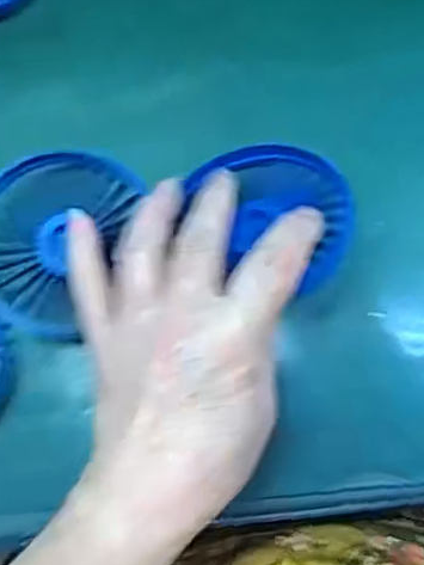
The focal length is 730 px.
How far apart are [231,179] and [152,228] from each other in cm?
4.6

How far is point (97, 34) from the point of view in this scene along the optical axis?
39.4 centimetres

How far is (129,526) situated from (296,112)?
0.235 metres

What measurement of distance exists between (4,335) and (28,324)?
12 mm

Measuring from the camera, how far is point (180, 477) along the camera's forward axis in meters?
0.271

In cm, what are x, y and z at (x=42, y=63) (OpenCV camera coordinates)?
(-8.8, -11.2, 39.2)

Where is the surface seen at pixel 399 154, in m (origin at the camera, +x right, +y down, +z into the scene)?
(0.096, -0.064, 0.381)

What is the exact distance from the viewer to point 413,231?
366 mm

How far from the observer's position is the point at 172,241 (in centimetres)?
31.0

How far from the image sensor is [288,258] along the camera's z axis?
0.291m

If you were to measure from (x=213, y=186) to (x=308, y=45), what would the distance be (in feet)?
0.380

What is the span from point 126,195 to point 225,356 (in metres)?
0.119

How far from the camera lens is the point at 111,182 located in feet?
1.177

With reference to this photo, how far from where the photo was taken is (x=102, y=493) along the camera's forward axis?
0.898ft

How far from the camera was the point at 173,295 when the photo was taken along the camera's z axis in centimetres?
29.4

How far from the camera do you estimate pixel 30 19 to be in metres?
0.392

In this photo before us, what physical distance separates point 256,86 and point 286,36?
0.100ft

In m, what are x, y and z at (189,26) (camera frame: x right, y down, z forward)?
(-0.012, -0.133, 0.399)
